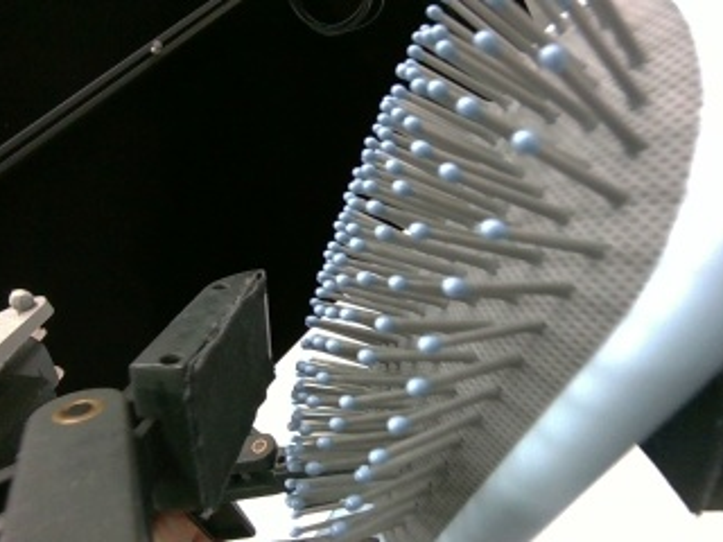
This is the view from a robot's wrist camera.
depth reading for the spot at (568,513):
0.193 metres.
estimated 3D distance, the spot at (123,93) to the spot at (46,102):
0.144 metres.
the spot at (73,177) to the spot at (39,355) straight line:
1.037 metres.
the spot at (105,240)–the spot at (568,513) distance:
1.129 metres.
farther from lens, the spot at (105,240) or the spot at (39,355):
The spot at (105,240).
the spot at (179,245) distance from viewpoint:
1.199 metres.
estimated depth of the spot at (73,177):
1.044 metres.
